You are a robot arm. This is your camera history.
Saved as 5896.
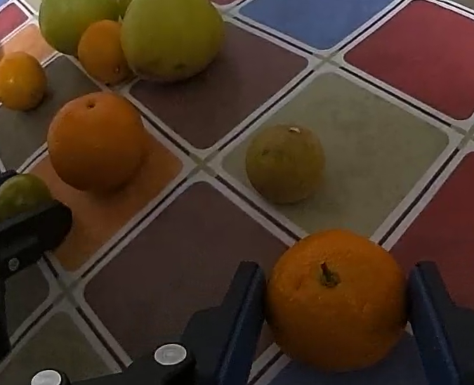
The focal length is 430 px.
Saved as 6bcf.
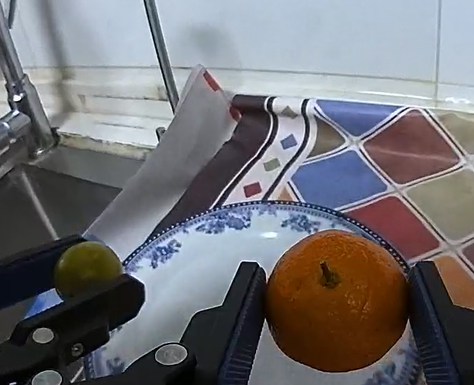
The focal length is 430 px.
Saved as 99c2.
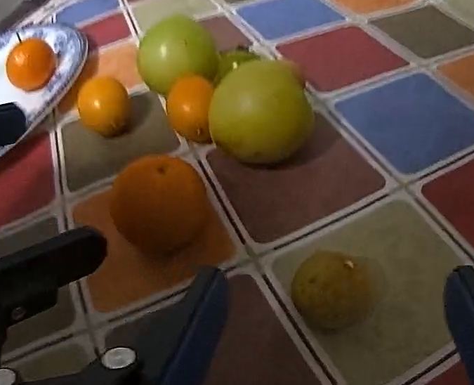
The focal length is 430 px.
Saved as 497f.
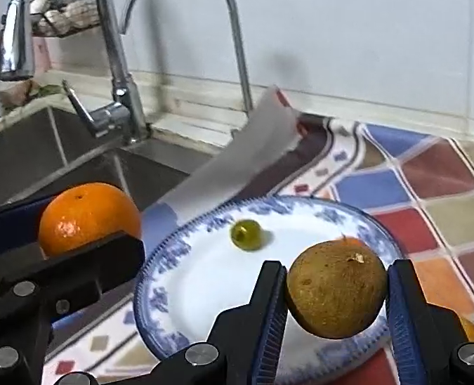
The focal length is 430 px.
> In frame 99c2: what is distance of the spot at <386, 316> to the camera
Roughly 15.2cm.
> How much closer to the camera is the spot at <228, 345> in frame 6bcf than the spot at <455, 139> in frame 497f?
30.6cm.
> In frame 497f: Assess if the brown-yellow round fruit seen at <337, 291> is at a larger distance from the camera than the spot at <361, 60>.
No.
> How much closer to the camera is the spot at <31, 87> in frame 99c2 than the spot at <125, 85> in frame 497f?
35.3cm.
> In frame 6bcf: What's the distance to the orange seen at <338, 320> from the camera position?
Roughly 10.4cm.
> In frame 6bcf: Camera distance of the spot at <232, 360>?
Roughly 8.5cm.
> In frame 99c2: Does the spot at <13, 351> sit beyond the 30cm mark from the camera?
No.
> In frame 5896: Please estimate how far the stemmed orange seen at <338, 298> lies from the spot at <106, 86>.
Roughly 17.6cm.
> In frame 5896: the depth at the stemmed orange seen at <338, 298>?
Roughly 10.0cm.
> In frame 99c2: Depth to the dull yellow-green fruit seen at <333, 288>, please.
Roughly 14.1cm.
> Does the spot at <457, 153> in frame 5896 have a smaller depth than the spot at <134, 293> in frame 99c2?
Yes.
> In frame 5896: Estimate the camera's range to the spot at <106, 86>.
Roughly 22.4cm.
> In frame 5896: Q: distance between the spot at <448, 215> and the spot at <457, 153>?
Roughly 2.9cm.
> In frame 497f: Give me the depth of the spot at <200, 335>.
Roughly 30.9cm.
